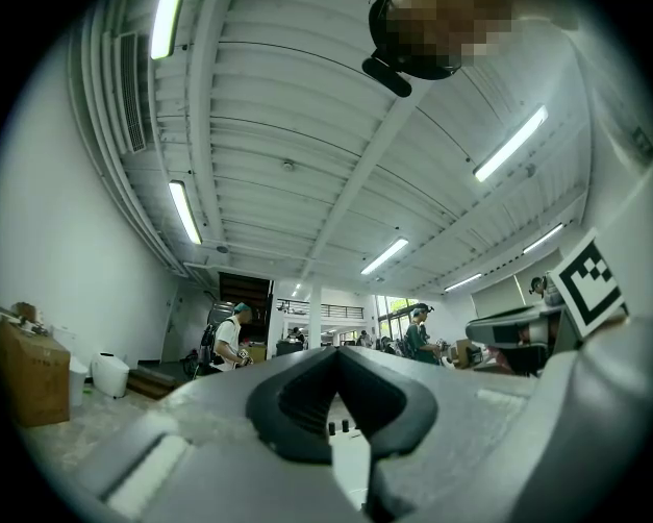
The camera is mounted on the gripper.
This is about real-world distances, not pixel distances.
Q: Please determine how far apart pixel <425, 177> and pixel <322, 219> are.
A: Straight line: 1.45 meters.
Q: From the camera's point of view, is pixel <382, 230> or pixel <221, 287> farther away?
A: Pixel <221, 287> is further away.
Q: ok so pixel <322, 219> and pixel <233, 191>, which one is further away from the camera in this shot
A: pixel <322, 219>
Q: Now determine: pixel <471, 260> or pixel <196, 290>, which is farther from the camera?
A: Pixel <196, 290> is more distant.
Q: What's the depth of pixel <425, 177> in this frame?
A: Around 1.56 meters.
